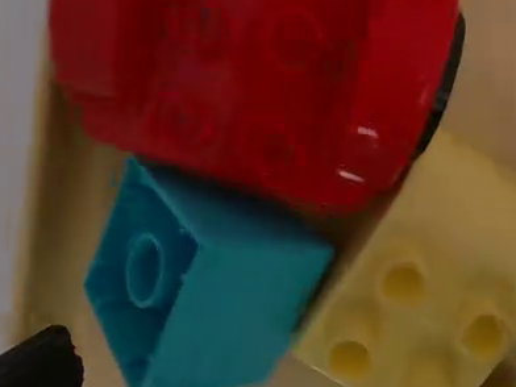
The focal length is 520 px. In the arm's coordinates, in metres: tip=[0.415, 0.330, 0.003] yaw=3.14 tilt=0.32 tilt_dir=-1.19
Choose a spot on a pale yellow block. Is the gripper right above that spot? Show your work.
Pale yellow block: pixel (444, 286)
Going straight down, the gripper lands at: (299, 351)
Gap right in the picture ≈ 0.026 m
Gap up in the picture ≈ 0.014 m
Picture right, in the arm's axes = (cos(yaw), sin(yaw)) = (cos(3.14), sin(3.14)) = (-1.000, 0.002)
Picture up, in the arm's axes = (-sin(yaw), cos(yaw)) = (-0.002, -1.000)
Move = gap right · picture right + gap up · picture up = 0.026 · (-1.000, 0.002) + 0.014 · (-0.002, -1.000) = (-0.026, -0.014) m
Target = tip + move = (0.415, 0.330) + (-0.026, -0.014) = (0.389, 0.316) m
Length of the move = √((-0.026)² + (-0.014)²) = 0.030 m
Lined up (within 0.02 m)? 0.030 ≥ 0.02, so no
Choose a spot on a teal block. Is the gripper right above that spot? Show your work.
Teal block: pixel (212, 286)
Going straight down, the gripper lands at: (299, 351)
Gap right in the picture ≈ -0.012 m
Gap up in the picture ≈ 0.017 m
Picture right, in the arm's axes = (cos(yaw), sin(yaw)) = (cos(3.14), sin(3.14)) = (-1.000, 0.002)
Picture up, in the arm's axes = (-sin(yaw), cos(yaw)) = (-0.002, -1.000)
Move = gap right · picture right + gap up · picture up = -0.012 · (-1.000, 0.002) + 0.017 · (-0.002, -1.000) = (0.012, -0.017) m
Target = tip + move = (0.415, 0.330) + (0.012, -0.017) = (0.427, 0.313) m
Length of the move = √(0.012² + (-0.017)²) = 0.021 m
Lined up (within 0.02 m)? 0.021 ≥ 0.02, so no
